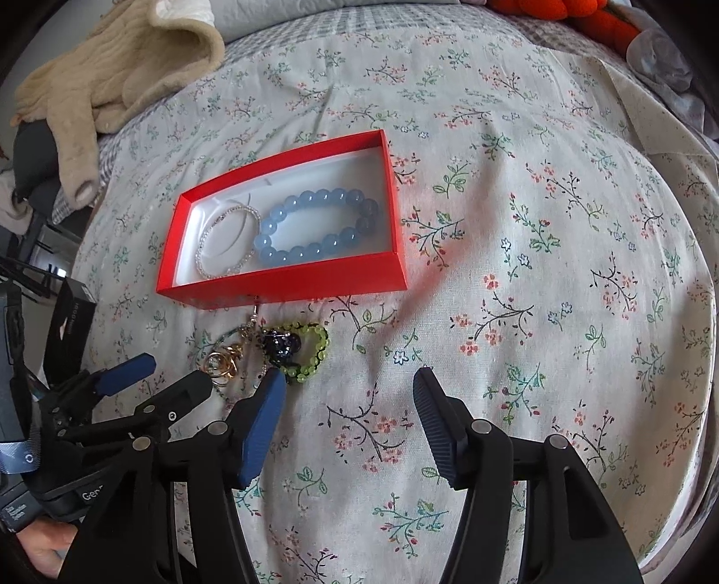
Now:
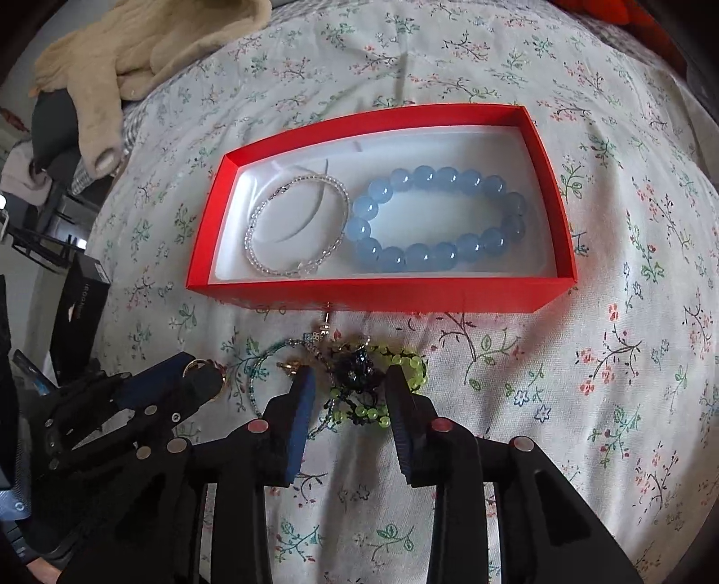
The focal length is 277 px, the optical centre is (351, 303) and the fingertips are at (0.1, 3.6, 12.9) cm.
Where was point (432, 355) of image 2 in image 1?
[326, 328]
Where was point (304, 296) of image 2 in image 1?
[231, 290]
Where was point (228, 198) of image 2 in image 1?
[185, 227]
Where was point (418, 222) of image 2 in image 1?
[302, 231]
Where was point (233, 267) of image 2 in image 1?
[188, 275]
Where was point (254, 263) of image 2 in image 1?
[201, 272]
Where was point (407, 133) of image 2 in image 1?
[301, 167]
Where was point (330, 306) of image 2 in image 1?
[258, 301]
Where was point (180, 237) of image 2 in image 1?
[153, 260]
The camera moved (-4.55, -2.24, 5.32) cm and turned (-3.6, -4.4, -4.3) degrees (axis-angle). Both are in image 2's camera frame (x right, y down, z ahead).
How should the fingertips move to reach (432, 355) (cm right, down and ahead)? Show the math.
Match in image 1: (326, 328)
Lens distortion: small
Without the rotation = (326, 328) rotated by (3.6, 4.4, 4.3) degrees = (346, 309)
Shift in x = 346 − 432 = -86 px
Pixels from centre = 346 − 351 = -5 px
Depth = (focal length × move right − pixels from centre × move ahead) / shift = (277 × (-4.55) − (-5) × 5.32) / (-86) = (-1260.35 − (-26.6)) / (-86) = -1233.75 / (-86) = 14.3 cm
Right of the camera ≈ 4.4 cm
Down from the camera ≈ 2.8 cm
Offset = (right, down, depth) − fingertips = (4.4, 2.8, 14.3) − (0.1, 3.6, 12.9) = (4.3, -0.8, 1.4) cm
Would the fingertips close on that exact spot? no
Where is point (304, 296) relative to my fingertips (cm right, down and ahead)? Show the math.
Match in image 1: (231, 290)
Lens distortion: too large to triangulate
Estimated depth ≈ 12.9 cm
Right of the camera = (x − centre x) × depth / focal length = (304 − 351) × 12.9 / 277 = -2.2 cm
Down from the camera = (y − centre y) × depth / focal length = (296 − 303) × 12.9 / 277 = -0.3 cm
Offset = (right, down, depth) − fingertips = (-2.2, -0.3, 12.9) − (0.1, 3.6, 12.9) = (-2.3, -3.9, 0.0) cm
Would the fingertips close on that exact spot? no
